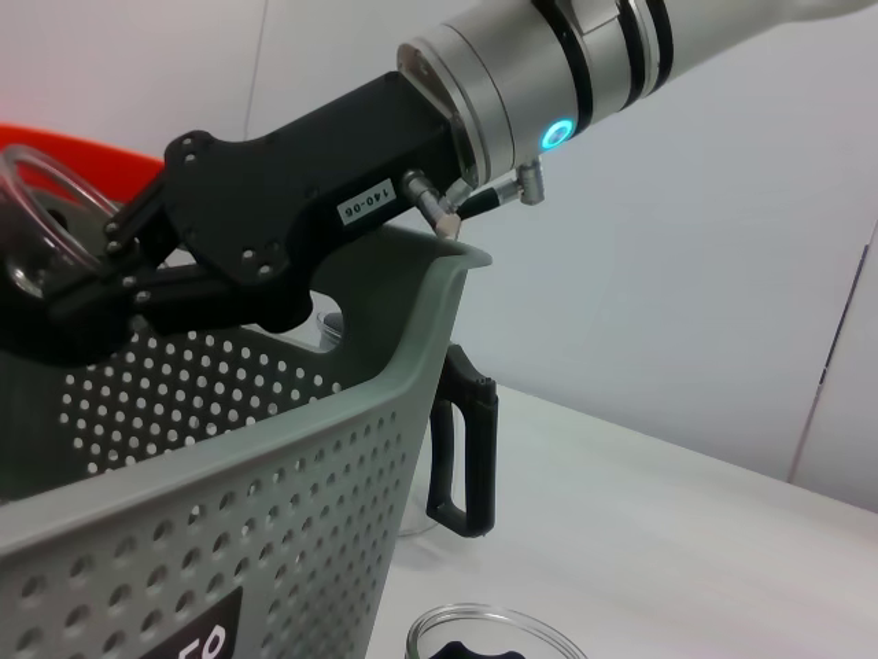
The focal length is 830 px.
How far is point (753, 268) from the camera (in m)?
0.81
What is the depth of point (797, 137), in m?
0.79
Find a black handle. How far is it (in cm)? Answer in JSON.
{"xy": [464, 387], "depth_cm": 47.1}
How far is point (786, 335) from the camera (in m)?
0.81
